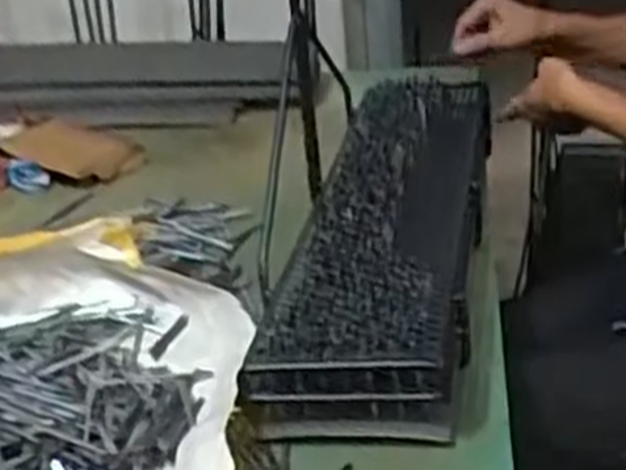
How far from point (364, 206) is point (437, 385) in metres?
0.254

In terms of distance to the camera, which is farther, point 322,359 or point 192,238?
point 192,238

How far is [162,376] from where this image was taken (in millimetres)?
845

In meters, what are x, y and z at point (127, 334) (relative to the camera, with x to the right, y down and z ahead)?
(-0.162, 0.088, 0.920)

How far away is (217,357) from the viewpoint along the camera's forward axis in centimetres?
87.1

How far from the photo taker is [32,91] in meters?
1.570

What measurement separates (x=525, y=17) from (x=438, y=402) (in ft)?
1.853

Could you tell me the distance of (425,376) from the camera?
72.6cm

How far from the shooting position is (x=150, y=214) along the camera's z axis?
1.149 metres

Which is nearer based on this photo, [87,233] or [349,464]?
[349,464]

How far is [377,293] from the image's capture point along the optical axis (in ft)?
2.608

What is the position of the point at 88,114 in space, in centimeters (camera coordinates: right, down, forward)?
(-31.2, -16.7, 147.6)

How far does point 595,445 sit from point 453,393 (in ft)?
0.784

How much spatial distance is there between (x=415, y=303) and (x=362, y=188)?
0.216m

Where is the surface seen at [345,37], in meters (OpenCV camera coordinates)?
(0.075, -0.443, 2.340)

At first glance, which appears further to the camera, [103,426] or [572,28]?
[572,28]

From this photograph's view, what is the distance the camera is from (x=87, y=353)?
892mm

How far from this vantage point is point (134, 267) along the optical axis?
3.155 ft

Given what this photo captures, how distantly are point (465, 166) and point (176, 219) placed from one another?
0.316m

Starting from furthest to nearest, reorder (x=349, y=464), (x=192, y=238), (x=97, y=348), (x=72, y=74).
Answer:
(x=72, y=74) → (x=192, y=238) → (x=97, y=348) → (x=349, y=464)

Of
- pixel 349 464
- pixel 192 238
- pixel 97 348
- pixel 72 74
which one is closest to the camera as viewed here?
pixel 349 464

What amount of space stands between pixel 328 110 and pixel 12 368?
1.819 feet

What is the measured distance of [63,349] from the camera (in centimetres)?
90.4
